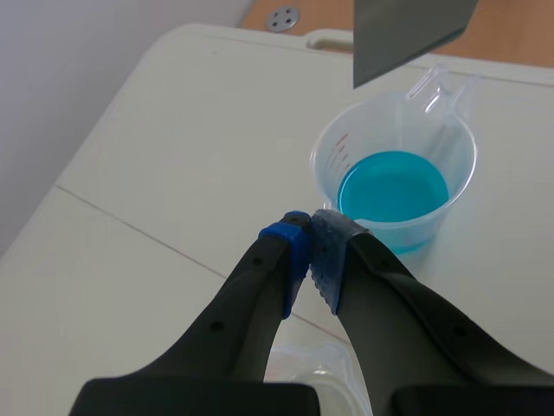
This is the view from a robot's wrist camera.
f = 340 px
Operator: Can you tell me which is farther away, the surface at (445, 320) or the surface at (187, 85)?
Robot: When the surface at (445, 320) and the surface at (187, 85) are compared by camera distance, the farther is the surface at (187, 85).
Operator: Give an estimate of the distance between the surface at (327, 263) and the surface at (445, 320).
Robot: The distance of the surface at (327, 263) from the surface at (445, 320) is about 5.1 cm.
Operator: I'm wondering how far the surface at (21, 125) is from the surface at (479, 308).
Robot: The distance from the surface at (479, 308) to the surface at (21, 125) is 59.4 cm.
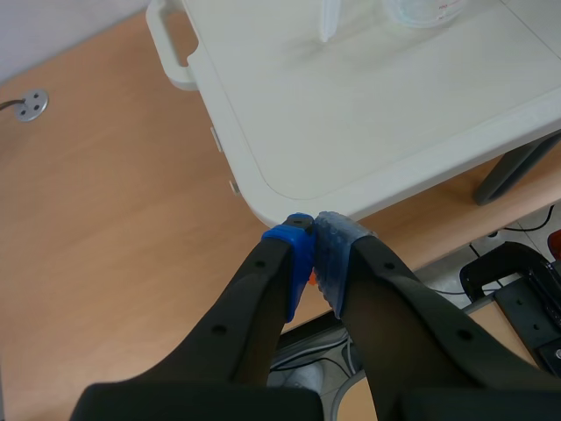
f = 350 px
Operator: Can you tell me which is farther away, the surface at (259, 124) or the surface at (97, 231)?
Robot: When the surface at (259, 124) and the surface at (97, 231) are compared by camera distance, the farther is the surface at (97, 231).
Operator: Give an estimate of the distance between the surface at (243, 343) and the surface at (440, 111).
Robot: The distance of the surface at (243, 343) from the surface at (440, 111) is about 27.1 cm.
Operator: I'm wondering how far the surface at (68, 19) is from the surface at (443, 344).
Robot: The distance from the surface at (443, 344) to the surface at (68, 19) is 87.0 cm.
